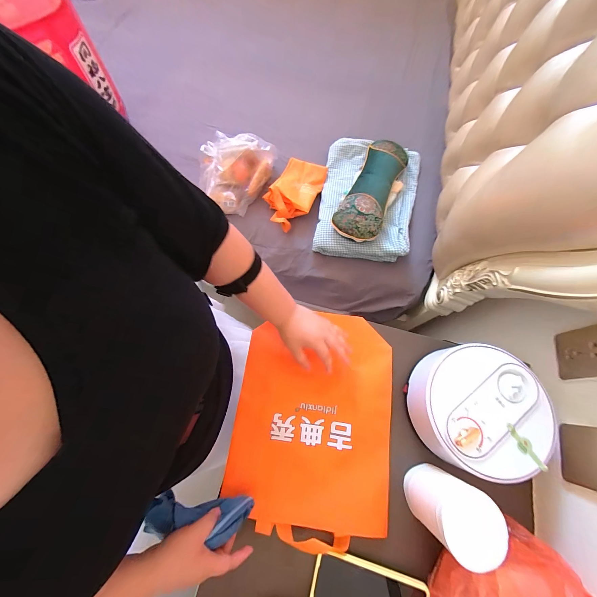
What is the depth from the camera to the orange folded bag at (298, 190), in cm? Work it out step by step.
Edges: (315, 164), (272, 221)
Real size across the view ~ 24.7 cm
Size in the image = sqrt((315 - 272)**2 + (221 - 164)**2) = 71 px
Focal length ~ 260 px
Distance from the camera = focal length * real size / size in the image = 260 * 24.7 / 71 = 90.5 cm
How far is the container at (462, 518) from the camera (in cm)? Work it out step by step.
Edges: (413, 466), (503, 562)
Real size across the view ~ 19.3 cm
Size in the image = sqrt((503 - 413)**2 + (562 - 466)**2) = 132 px
Distance from the camera = focal length * real size / size in the image = 260 * 19.3 / 132 = 38.0 cm
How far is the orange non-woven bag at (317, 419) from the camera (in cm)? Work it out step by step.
Edges: (321, 313), (321, 552)
Real size across the view ~ 43.4 cm
Size in the image = 552 - 313 = 239 px
Distance from the camera = focal length * real size / size in the image = 260 * 43.4 / 239 = 47.2 cm
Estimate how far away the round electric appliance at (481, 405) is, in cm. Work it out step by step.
Edges: (408, 413), (554, 413)
Real size across the view ~ 25.0 cm
Size in the image = 554 - 408 = 146 px
Distance from the camera = focal length * real size / size in the image = 260 * 25.0 / 146 = 44.5 cm
